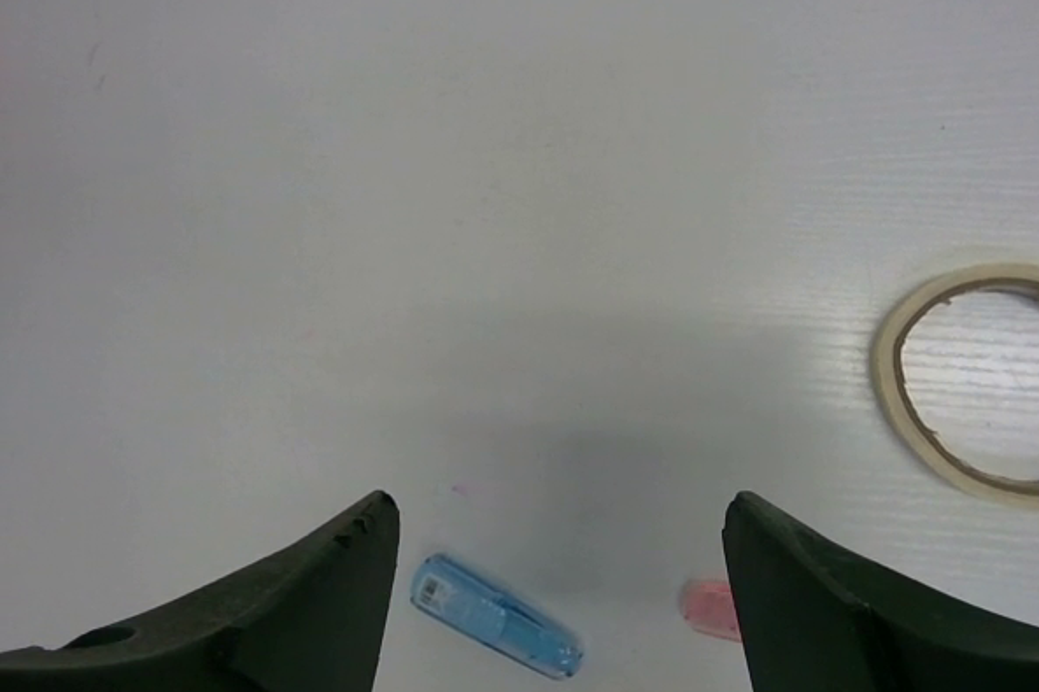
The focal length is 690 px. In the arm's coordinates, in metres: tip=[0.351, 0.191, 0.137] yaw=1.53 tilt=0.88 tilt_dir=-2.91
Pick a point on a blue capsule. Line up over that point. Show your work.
Blue capsule: at (496, 615)
Going straight down, the gripper lands at: (670, 452)
Error right in the image ≈ -0.075 m
Error up in the image ≈ -0.072 m
Image right, in the arm's axes = (cos(yaw), sin(yaw)) = (cos(1.53), sin(1.53)) = (0.041, 0.999)
Image up, in the arm's axes = (-sin(yaw), cos(yaw)) = (-0.999, 0.041)
Move = error right · image right + error up · image up = -0.075 · (0.041, 0.999) + (-0.072) · (-0.999, 0.041) = (0.069, -0.078) m
New position = tip + move = (0.351, 0.191) + (0.069, -0.078) = (0.420, 0.113) m
Length of the move = √(0.069² + (-0.078)²) = 0.104 m
Lined up before the move (within 0.02 m)? 0.104 ≥ 0.02, so no
